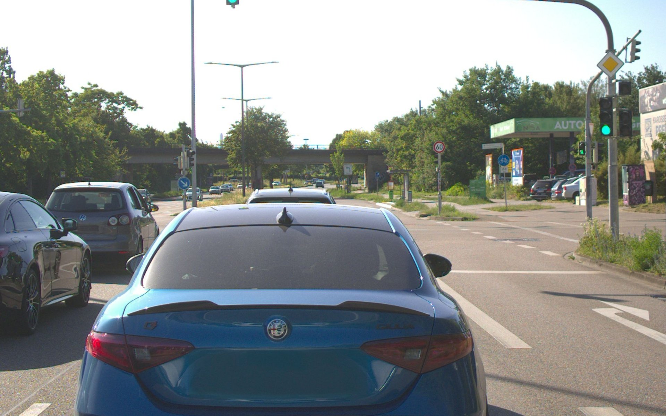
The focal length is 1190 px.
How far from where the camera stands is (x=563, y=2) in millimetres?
24348

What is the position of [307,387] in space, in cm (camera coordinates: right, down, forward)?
(-9, 72, 467)

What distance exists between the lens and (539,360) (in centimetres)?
1052

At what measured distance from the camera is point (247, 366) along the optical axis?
4676 millimetres

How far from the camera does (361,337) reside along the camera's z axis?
15.4ft

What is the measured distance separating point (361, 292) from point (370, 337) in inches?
9.6

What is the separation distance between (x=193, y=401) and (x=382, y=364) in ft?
2.52

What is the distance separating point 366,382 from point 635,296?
12.9 meters

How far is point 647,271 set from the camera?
19740 millimetres

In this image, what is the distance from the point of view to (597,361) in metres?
10.5

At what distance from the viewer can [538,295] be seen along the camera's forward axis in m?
16.9

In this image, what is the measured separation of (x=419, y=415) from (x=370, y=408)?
0.20m

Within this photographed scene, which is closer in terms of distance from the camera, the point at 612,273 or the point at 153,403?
the point at 153,403

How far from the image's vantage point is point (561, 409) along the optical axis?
8187 millimetres

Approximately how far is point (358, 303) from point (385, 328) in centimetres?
32

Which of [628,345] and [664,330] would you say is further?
[664,330]

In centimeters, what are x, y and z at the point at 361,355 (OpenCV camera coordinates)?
(12, 59, 467)

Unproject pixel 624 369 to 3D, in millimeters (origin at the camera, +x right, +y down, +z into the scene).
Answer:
(2516, 1411, 10171)

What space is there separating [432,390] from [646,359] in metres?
6.48

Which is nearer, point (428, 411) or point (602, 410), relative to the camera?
point (428, 411)

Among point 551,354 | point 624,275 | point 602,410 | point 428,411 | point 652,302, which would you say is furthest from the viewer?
point 624,275

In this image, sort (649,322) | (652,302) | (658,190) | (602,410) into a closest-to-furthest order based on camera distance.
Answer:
(602,410), (649,322), (652,302), (658,190)

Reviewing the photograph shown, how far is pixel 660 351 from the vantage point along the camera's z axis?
11.3 metres
